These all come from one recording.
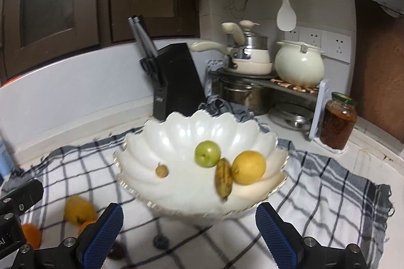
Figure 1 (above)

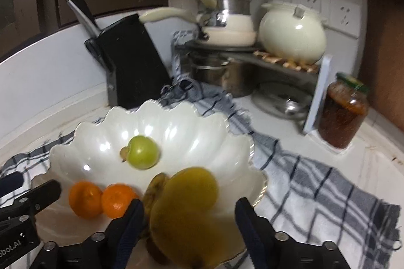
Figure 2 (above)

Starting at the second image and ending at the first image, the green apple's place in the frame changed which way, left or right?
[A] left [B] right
B
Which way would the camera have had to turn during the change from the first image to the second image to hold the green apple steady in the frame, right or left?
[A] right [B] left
B
